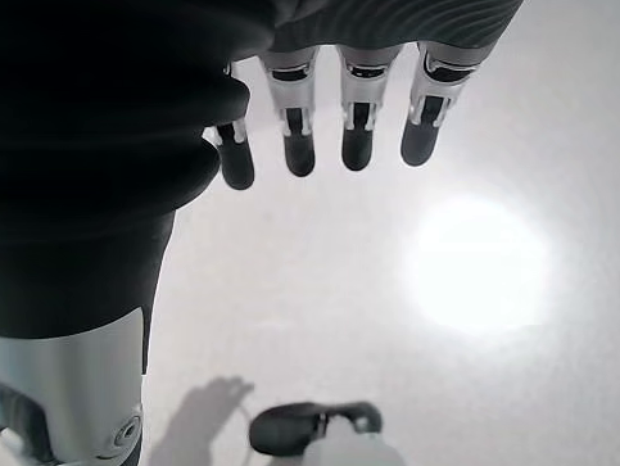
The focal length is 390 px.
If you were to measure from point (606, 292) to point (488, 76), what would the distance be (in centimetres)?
34.5

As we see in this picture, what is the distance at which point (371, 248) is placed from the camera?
0.578 meters

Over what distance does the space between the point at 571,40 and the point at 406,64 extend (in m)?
0.245

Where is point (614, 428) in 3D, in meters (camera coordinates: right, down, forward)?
(0.379, 0.243, 0.481)

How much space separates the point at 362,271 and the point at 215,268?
0.227 metres

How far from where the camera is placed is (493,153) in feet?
1.851

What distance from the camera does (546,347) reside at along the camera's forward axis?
0.511m

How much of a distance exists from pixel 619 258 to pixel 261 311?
1.624ft

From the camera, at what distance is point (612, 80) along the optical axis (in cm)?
55.0

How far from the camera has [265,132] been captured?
64.3 cm

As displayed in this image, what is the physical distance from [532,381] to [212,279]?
46.7cm

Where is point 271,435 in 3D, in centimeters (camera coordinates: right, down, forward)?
(-5.0, 27.2, 54.5)

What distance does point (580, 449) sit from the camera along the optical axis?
1.593 ft

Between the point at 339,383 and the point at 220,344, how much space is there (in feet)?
0.603

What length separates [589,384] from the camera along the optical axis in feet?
1.621

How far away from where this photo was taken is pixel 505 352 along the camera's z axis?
20.50 inches

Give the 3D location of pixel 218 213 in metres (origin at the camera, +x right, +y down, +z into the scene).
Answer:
(-0.142, -0.030, 0.635)

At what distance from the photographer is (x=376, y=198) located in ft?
1.931
